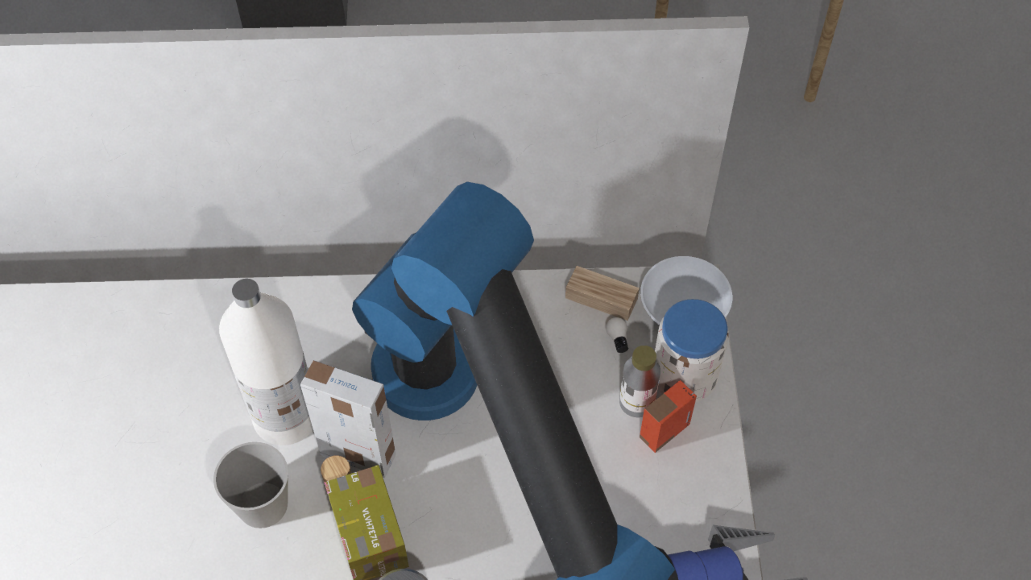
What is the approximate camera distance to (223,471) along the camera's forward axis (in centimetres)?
163.3

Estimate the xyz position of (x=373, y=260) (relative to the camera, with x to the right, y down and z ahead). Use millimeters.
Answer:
(-225, -47, 2096)

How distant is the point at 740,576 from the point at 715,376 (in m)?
0.316

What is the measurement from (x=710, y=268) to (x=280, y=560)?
70.4 centimetres

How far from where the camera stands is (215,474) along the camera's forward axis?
161.4 cm

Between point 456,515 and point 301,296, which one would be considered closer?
point 456,515

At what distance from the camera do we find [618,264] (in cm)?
212.8

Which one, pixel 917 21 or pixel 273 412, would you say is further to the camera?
pixel 917 21

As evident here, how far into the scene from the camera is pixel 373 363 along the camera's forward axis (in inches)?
69.30

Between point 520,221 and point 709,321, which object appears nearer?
point 520,221

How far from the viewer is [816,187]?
3014mm

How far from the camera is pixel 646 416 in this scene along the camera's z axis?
1.678 meters

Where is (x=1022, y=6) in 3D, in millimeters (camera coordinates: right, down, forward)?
(1273, -713, 3319)

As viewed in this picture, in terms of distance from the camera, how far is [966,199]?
299.5cm

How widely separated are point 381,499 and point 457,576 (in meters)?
0.138

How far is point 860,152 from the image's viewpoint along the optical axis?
10.065 feet

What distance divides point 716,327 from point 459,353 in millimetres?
344
